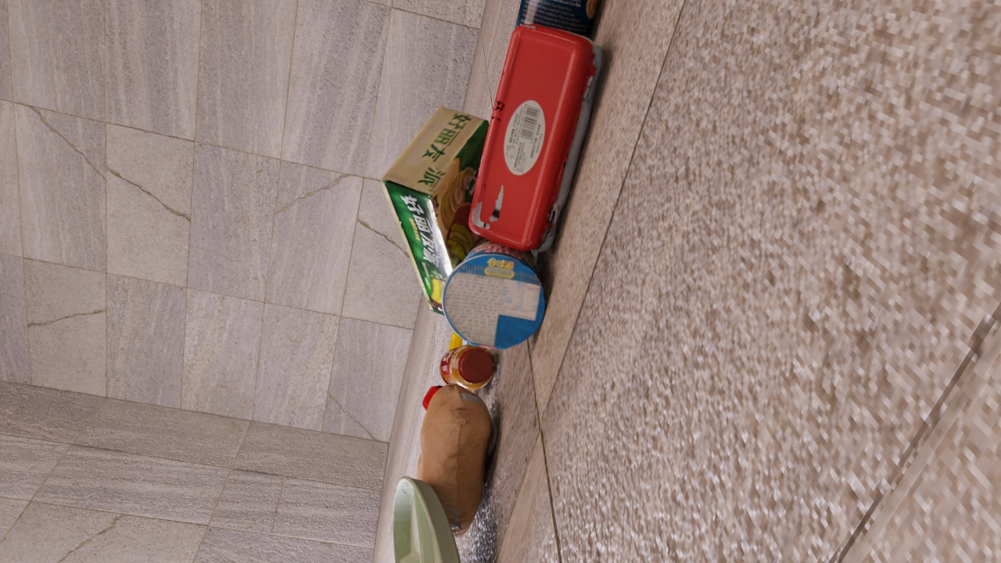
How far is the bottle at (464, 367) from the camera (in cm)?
92.4
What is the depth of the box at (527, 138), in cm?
66.7
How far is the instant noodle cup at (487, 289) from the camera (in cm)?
72.0
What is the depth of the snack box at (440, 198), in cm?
78.8
